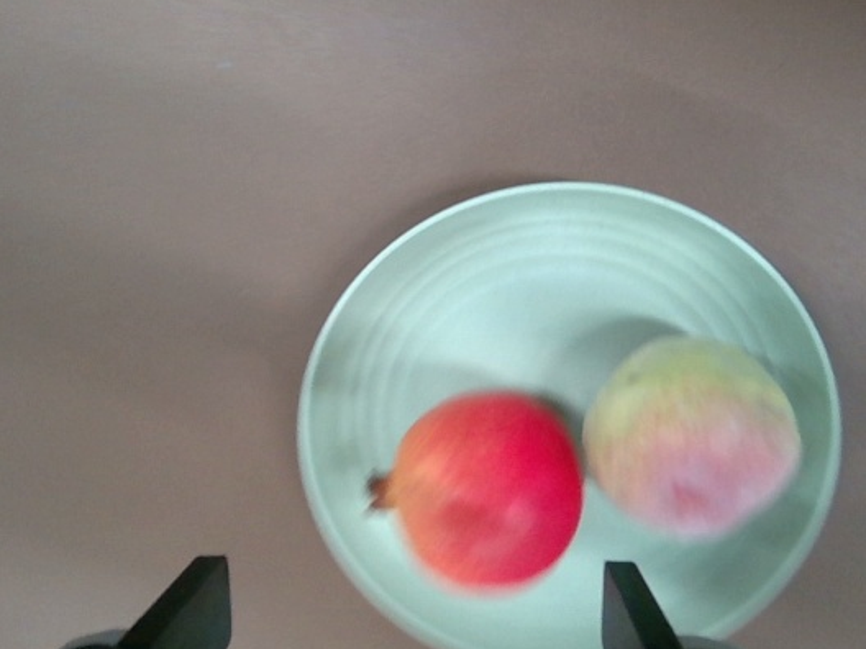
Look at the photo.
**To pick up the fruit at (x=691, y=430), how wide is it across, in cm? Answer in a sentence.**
Measured across, the fruit at (x=691, y=430) comes to 7.3 cm.

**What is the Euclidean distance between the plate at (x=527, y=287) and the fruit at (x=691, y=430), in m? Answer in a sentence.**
The vector from the plate at (x=527, y=287) to the fruit at (x=691, y=430) has a length of 0.091 m.

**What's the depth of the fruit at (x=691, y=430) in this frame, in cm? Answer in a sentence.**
The fruit at (x=691, y=430) is at a depth of 21.8 cm.

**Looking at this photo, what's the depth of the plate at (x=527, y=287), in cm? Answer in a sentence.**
The depth of the plate at (x=527, y=287) is 27.0 cm.

